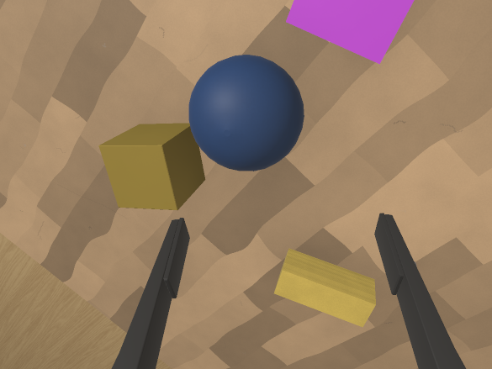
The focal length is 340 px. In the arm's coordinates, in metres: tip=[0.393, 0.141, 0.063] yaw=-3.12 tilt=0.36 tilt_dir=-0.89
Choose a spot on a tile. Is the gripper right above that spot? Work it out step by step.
Tile: pixel (357, 4)
Where the gripper would land: (312, 140)
Gap right in the image: about 0.024 m
Gap up in the image: about 0.083 m
Image right, in the arm's axes = (cos(yaw), sin(yaw)) = (cos(-3.12), sin(-3.12)) = (-1.000, -0.022)
Image up, in the arm's axes = (-sin(yaw), cos(yaw)) = (0.022, -1.000)
Move = gap right * image right + gap up * image up = 0.024 * (-1.000, -0.022) + 0.083 * (0.022, -1.000) = (-0.022, -0.084) m
Target = tip + move = (0.393, 0.141) + (-0.022, -0.084) = (0.371, 0.057) m
Length of the move = sqrt((-0.022)^2 + (-0.084)^2) = 0.087 m
Lined up (within 0.02 m)? 0.087 >= 0.02, so no
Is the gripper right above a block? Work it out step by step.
Block: pixel (154, 166)
Where the gripper would land: (312, 140)
Gap right in the image: about -0.094 m
Gap up in the image: about -0.005 m
Image right, in the arm's axes = (cos(yaw), sin(yaw)) = (cos(-3.12), sin(-3.12)) = (-1.000, -0.022)
Image up, in the arm's axes = (-sin(yaw), cos(yaw)) = (0.022, -1.000)
Move = gap right * image right + gap up * image up = -0.094 * (-1.000, -0.022) + (-0.005) * (0.022, -1.000) = (0.094, 0.007) m
Target = tip + move = (0.393, 0.141) + (0.094, 0.007) = (0.487, 0.148) m
Length of the move = sqrt(0.094^2 + 0.007^2) = 0.094 m
Lined up (within 0.02 m)? 0.094 >= 0.02, so no
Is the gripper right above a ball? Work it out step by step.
Ball: pixel (246, 113)
Where the gripper would land: (312, 140)
Gap right in the image: about -0.025 m
Gap up in the image: about 0.037 m
Image right, in the arm's axes = (cos(yaw), sin(yaw)) = (cos(-3.12), sin(-3.12)) = (-1.000, -0.022)
Image up, in the arm's axes = (-sin(yaw), cos(yaw)) = (0.022, -1.000)
Move = gap right * image right + gap up * image up = -0.025 * (-1.000, -0.022) + 0.037 * (0.022, -1.000) = (0.026, -0.036) m
Target = tip + move = (0.393, 0.141) + (0.026, -0.036) = (0.419, 0.105) m
Length of the move = sqrt(0.026^2 + (-0.036)^2) = 0.044 m
Lined up (within 0.02 m)? 0.044 >= 0.02, so no
